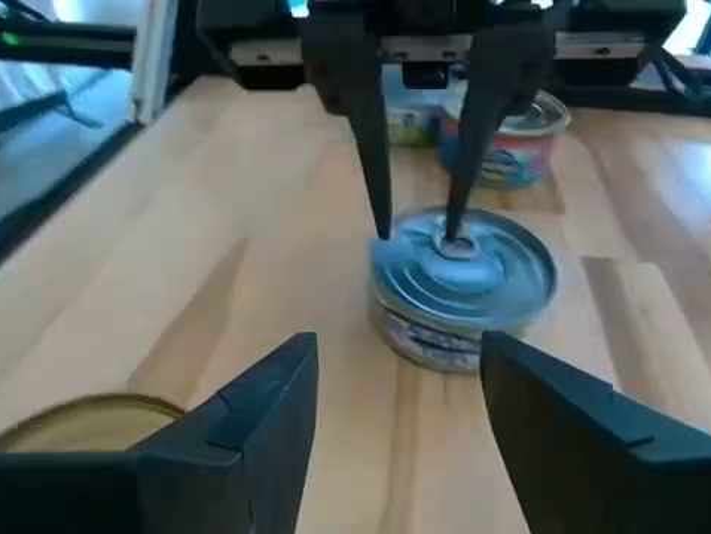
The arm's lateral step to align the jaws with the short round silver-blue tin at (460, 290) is 1.3 inches right.
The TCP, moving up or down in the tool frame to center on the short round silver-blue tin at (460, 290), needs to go 1.1 inches down.
